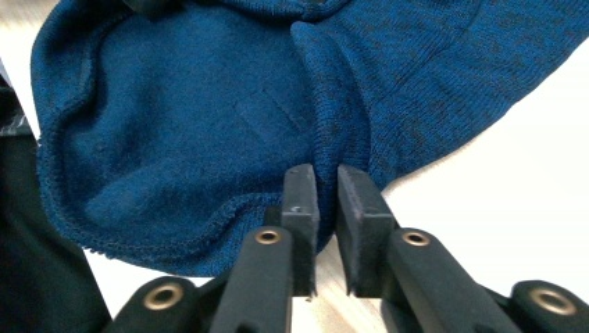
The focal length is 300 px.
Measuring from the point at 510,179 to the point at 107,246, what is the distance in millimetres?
152

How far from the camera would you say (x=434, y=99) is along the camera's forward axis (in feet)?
0.357

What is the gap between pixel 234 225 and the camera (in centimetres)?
9.8

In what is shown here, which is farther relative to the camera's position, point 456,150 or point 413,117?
point 456,150

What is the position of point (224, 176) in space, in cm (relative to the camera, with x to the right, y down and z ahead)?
(-2.5, 0.4, 11.0)

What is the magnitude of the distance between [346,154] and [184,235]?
60 mm

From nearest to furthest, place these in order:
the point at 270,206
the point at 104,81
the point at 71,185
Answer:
the point at 270,206 → the point at 71,185 → the point at 104,81

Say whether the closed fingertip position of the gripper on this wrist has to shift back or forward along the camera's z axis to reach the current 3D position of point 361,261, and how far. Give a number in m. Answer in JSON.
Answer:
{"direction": "back", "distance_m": 0.040}

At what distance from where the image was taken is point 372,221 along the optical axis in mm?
70

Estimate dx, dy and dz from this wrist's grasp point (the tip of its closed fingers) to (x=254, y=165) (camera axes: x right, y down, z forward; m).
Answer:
(-0.024, -0.007, 0.003)

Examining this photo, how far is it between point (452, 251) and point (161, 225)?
0.107 m

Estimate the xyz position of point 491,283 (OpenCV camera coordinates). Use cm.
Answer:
(7.1, 4.3, 10.8)

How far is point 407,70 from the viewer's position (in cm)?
11.9

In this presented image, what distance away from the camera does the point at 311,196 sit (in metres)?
0.080

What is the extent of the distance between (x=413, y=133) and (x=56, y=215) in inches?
5.13

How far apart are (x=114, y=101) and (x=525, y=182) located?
196mm

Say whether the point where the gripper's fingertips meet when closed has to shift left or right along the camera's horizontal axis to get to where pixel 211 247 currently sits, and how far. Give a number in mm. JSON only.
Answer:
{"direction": "left", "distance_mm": 35}

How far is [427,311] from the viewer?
50 mm

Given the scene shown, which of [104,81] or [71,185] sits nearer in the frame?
[71,185]

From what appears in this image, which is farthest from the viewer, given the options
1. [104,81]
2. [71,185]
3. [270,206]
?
[104,81]

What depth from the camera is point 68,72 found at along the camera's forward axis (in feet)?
0.543

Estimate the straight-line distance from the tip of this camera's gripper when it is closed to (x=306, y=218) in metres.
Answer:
0.042

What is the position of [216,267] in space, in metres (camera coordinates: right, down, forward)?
(-0.024, 0.031, 0.092)

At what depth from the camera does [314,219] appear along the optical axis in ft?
0.236

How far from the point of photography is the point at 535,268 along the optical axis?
10.8 centimetres

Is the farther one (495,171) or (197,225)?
(495,171)

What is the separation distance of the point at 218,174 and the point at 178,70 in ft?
0.291
